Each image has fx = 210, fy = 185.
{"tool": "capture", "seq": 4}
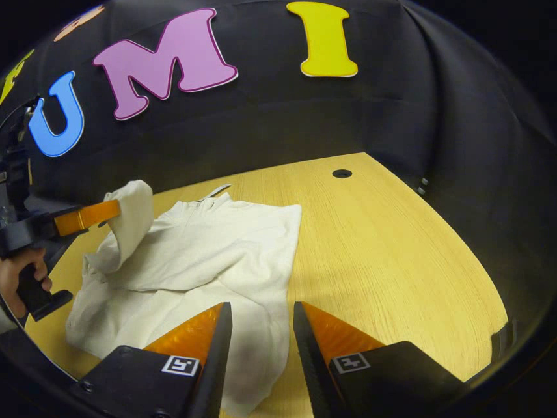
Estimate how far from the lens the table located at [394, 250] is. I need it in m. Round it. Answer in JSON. {"estimate_m": 0.12}
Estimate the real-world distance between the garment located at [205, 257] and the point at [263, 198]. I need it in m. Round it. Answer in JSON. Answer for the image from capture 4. {"estimate_m": 0.10}
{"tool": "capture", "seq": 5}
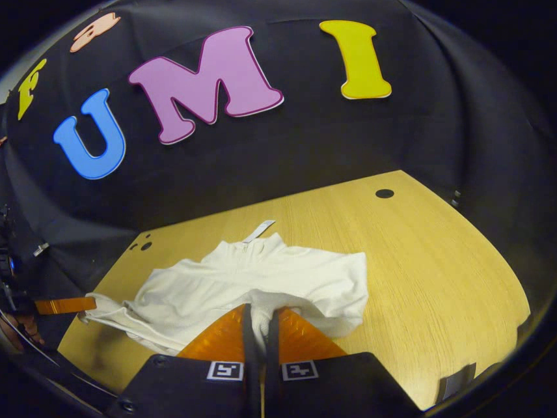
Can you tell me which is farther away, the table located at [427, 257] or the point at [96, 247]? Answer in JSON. {"estimate": "point at [96, 247]"}
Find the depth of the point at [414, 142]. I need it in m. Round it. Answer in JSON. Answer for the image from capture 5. {"estimate_m": 0.61}
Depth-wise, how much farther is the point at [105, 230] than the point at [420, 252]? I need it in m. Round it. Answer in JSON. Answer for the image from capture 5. {"estimate_m": 0.28}
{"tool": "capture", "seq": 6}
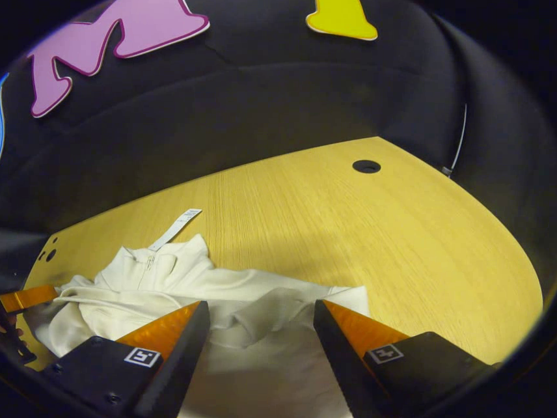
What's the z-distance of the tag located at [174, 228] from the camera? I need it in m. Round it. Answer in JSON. {"estimate_m": 0.32}
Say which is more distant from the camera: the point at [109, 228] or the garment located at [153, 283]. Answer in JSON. {"estimate": "point at [109, 228]"}
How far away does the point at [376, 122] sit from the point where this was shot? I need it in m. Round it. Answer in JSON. {"estimate_m": 0.47}
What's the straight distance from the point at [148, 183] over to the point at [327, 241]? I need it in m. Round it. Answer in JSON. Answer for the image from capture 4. {"estimate_m": 0.27}
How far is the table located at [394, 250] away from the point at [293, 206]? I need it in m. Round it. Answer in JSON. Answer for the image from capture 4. {"estimate_m": 0.09}
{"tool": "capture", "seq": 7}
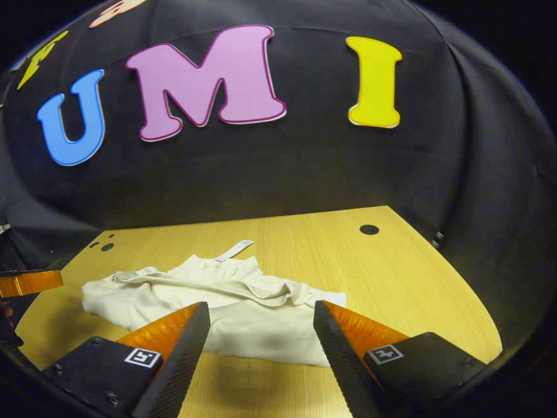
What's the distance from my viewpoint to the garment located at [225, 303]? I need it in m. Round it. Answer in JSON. {"estimate_m": 0.32}
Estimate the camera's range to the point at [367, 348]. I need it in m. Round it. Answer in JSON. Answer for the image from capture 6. {"estimate_m": 0.07}
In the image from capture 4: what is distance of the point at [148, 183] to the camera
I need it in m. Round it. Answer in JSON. {"estimate_m": 0.27}
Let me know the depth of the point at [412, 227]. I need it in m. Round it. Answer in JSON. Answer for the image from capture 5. {"estimate_m": 0.41}
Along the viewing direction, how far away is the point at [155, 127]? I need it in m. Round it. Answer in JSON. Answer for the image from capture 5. {"estimate_m": 0.46}
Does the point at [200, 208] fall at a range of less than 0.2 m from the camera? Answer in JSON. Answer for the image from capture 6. {"estimate": false}
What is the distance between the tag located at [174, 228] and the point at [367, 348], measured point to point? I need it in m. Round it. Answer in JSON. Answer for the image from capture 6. {"estimate_m": 0.33}
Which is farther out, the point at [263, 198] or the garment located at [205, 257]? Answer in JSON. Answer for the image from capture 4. {"estimate": "point at [263, 198]"}
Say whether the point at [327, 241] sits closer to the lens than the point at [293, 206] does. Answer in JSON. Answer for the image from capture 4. {"estimate": true}
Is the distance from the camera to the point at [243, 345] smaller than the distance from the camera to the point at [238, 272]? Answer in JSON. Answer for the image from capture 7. {"estimate": true}
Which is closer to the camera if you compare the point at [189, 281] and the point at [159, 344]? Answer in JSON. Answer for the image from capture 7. {"estimate": "point at [159, 344]"}
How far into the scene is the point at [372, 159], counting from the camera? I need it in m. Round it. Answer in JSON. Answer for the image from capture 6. {"estimate_m": 0.41}
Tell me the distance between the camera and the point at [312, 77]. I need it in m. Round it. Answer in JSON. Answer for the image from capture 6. {"estimate_m": 0.33}
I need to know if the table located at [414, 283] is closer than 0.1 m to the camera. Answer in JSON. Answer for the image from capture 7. {"estimate": false}
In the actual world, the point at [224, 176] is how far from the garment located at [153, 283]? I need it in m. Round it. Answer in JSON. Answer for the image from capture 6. {"estimate_m": 0.29}
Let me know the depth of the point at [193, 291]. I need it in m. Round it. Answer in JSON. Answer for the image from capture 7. {"estimate_m": 0.34}
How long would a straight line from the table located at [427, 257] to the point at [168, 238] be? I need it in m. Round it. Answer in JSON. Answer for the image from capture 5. {"estimate_m": 0.76}
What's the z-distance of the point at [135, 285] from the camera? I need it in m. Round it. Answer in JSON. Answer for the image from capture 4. {"estimate_m": 0.13}
